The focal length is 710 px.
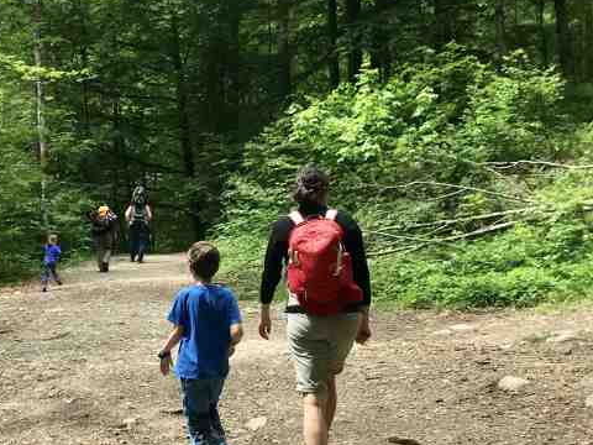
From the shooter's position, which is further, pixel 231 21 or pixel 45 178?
pixel 231 21

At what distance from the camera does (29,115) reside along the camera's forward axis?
18351mm

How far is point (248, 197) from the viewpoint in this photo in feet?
55.0

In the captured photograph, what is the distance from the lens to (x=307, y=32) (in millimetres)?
25479

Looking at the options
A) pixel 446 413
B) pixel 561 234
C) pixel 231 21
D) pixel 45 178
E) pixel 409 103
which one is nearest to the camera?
pixel 446 413

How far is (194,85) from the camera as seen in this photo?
26667 millimetres

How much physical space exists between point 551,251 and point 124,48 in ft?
63.0

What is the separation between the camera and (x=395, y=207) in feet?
41.1

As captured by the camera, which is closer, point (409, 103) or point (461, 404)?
point (461, 404)

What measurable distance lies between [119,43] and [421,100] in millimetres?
14734

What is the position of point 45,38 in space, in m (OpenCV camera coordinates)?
(-8.39, -6.15, 22.58)

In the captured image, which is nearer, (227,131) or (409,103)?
(409,103)

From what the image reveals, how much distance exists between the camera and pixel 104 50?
82.4 feet

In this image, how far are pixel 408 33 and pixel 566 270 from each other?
502 inches

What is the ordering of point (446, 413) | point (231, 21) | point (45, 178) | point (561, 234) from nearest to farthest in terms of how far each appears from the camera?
point (446, 413) → point (561, 234) → point (45, 178) → point (231, 21)

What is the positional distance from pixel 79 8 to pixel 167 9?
316cm

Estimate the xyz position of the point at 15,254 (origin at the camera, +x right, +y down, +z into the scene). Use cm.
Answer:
(-711, 81, 1708)

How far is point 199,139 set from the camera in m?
27.1

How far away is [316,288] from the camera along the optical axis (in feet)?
13.1

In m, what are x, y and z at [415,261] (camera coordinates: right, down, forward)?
(1.83, 0.61, 11.58)

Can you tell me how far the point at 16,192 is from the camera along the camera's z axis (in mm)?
16619

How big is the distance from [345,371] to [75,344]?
12.4 feet

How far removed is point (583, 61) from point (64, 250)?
18295 millimetres
